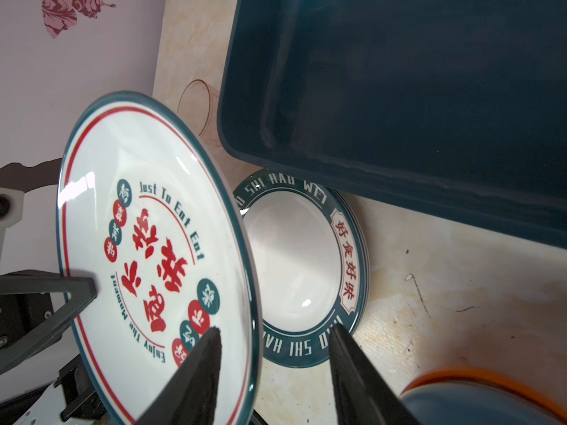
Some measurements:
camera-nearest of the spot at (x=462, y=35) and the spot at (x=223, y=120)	the spot at (x=462, y=35)
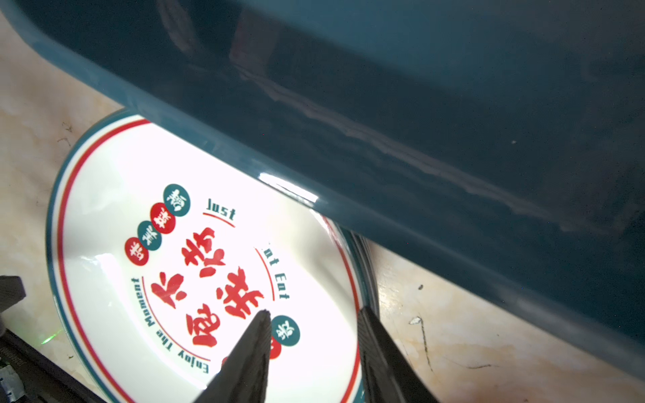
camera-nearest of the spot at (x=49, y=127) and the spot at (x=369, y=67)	the spot at (x=369, y=67)
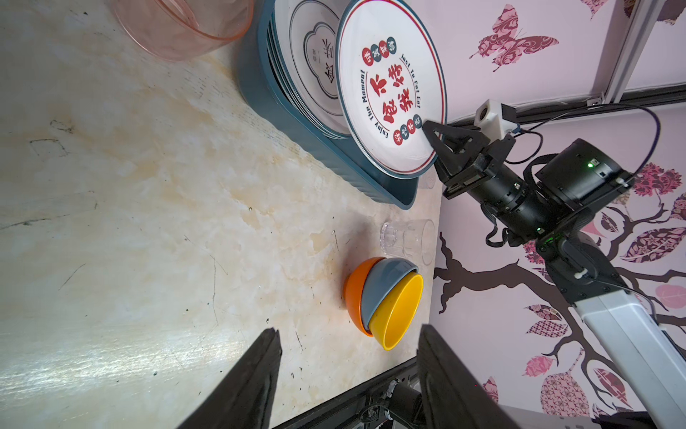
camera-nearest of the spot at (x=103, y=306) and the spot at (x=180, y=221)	the spot at (x=103, y=306)
